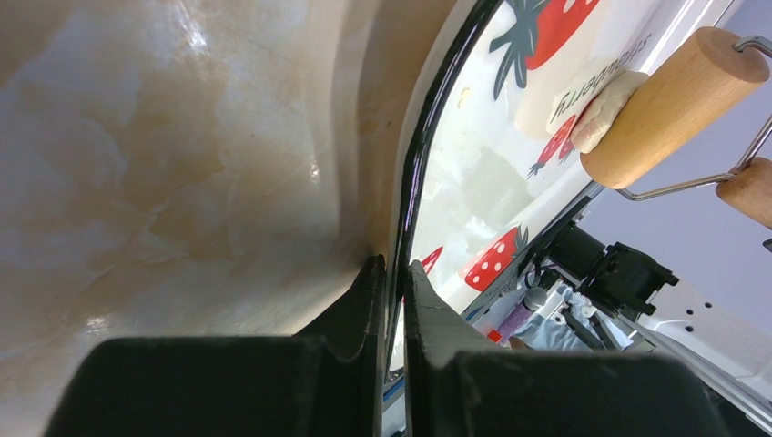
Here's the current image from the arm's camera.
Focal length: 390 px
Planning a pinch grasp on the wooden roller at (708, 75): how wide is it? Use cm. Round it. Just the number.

4

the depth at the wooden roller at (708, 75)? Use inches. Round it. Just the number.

7

